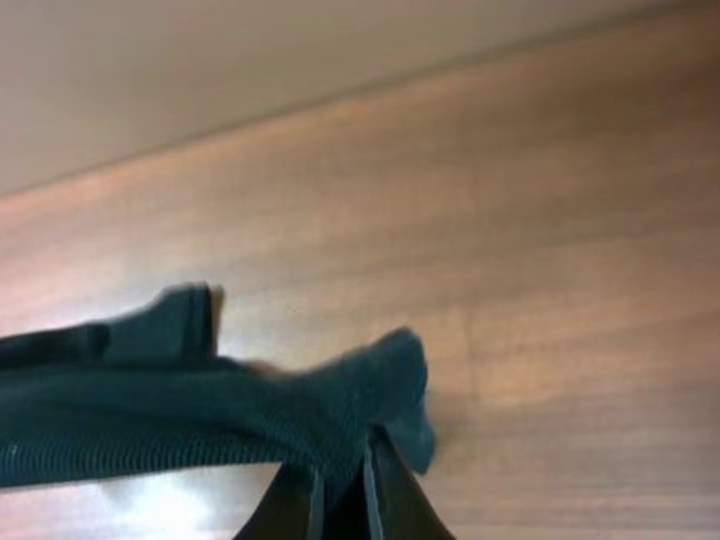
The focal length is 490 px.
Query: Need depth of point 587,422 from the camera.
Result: 16.3 inches
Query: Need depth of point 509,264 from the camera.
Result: 18.8 inches
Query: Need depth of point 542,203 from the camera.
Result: 19.3 inches
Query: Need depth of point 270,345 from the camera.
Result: 20.1 inches
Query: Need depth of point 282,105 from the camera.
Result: 23.6 inches
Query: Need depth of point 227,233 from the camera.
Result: 22.6 inches
